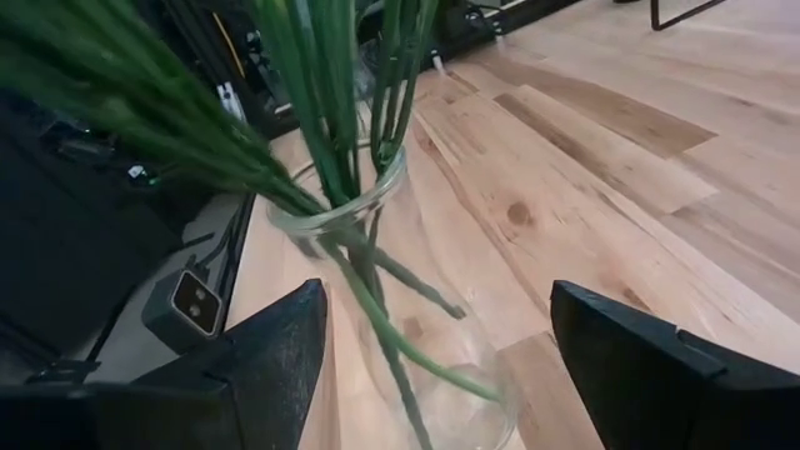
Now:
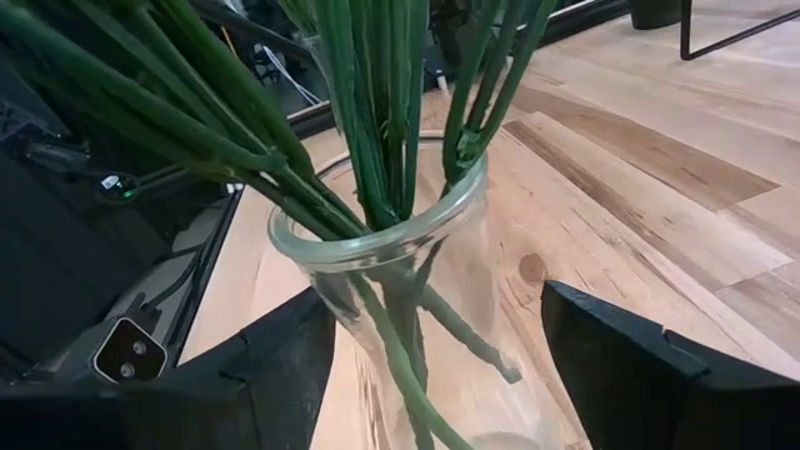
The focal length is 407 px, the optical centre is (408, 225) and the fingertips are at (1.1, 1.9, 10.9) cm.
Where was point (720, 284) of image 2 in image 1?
[663, 213]
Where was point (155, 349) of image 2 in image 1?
[211, 297]
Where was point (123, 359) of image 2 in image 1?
[190, 302]
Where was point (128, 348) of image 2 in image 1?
[192, 294]
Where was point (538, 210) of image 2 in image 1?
[523, 168]
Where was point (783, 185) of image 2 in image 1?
[720, 134]
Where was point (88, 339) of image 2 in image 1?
[161, 286]
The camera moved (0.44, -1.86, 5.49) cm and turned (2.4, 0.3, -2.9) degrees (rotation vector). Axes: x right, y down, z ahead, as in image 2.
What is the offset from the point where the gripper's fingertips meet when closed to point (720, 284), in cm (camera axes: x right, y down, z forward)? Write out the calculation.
Same point in image 1: (663, 213)
Lens distortion: small
With the camera's turn undone = (663, 213) rotated by (-2.4, -0.3, 2.9) degrees = (660, 243)
Parallax in x = 660 - 720 = -60 px
Pixels from centre = 660 - 408 = 252 px
Depth = (focal length × move right - pixels from centre × move ahead) / parallax = (407 × 0.44 - 252 × 5.49) / (-60) = (179.08 - 1383.48) / (-60) = -1204.4 / (-60) = 20.1 cm
Right of the camera ≈ 15.7 cm
Down from the camera ≈ 3.0 cm
Offset = (right, down, depth) - fingertips = (15.7, 3.0, 20.1) - (1.1, 1.9, 10.9) = (14.6, 1.1, 9.2) cm
Between the fingers? no
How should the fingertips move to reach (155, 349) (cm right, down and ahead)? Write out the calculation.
Same point in image 1: (211, 297)
Lens distortion: small
With the camera's turn undone = (211, 297) rotated by (-2.4, -0.3, 2.9) degrees = (203, 305)
Parallax in x = 203 - 155 = 48 px
Pixels from centre = 203 - 408 = -205 px
Depth = (focal length × move right - pixels from centre × move ahead) / parallax = (407 × 0.44 - (-205) × 5.49) / 48 = (179.08 - (-1125.45)) / 48 = 1304.53 / 48 = 27.2 cm
Right of the camera ≈ -17.1 cm
Down from the camera ≈ 8.5 cm
Offset = (right, down, depth) - fingertips = (-17.1, 8.5, 27.2) - (1.1, 1.9, 10.9) = (-18.2, 6.6, 16.3) cm
Between the fingers? no
